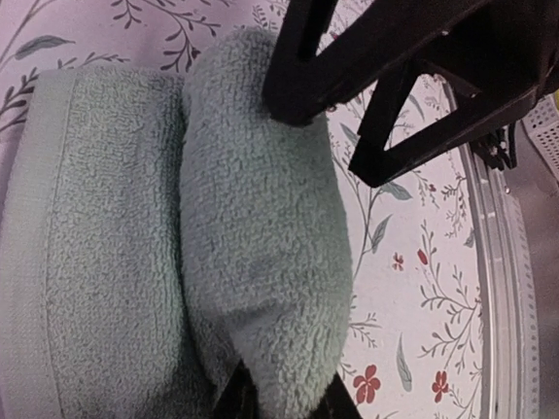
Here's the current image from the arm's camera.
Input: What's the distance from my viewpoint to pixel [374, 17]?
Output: 6.2 cm
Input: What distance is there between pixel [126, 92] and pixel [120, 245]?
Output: 5.4 cm
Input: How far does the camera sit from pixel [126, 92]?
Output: 10.4 cm
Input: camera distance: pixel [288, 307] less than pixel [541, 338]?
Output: Yes
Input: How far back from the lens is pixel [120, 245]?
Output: 8.9 cm
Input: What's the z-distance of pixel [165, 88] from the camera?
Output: 11.2 cm
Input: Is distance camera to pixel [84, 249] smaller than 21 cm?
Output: Yes
